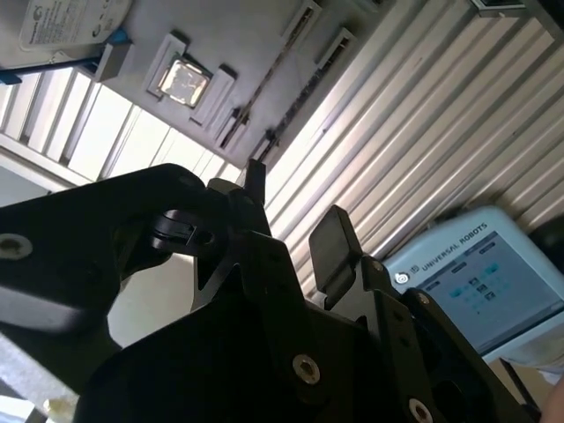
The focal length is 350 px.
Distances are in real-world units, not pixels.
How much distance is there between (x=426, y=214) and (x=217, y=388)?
1.207 feet

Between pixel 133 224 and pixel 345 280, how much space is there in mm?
69

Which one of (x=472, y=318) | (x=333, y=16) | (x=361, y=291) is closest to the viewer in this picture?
(x=361, y=291)

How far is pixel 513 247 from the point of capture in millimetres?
369

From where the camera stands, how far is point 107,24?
259 mm

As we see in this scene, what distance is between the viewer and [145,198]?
0.303ft

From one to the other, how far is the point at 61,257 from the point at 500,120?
0.382 m

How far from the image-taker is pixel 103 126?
0.336 metres

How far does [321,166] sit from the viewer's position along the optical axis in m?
0.358

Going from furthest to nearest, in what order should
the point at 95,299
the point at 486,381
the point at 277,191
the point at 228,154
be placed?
the point at 277,191, the point at 228,154, the point at 486,381, the point at 95,299

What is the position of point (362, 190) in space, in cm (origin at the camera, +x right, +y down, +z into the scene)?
(8.7, -2.2, 37.2)

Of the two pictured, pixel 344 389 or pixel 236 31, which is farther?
pixel 236 31

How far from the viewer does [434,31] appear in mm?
297

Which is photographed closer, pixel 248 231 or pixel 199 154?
pixel 248 231

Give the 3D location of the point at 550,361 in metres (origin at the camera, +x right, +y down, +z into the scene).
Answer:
(0.549, 0.308, 0.705)

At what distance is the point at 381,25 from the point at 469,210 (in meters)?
0.203

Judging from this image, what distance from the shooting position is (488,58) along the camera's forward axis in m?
0.307

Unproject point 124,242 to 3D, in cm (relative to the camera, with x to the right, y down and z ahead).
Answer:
(-3.8, 0.8, 8.5)

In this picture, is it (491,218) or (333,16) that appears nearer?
(333,16)

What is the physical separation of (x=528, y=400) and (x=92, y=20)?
4.163 feet

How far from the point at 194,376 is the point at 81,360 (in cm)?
2.1

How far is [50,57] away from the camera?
0.219 meters

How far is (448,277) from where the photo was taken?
0.395 m
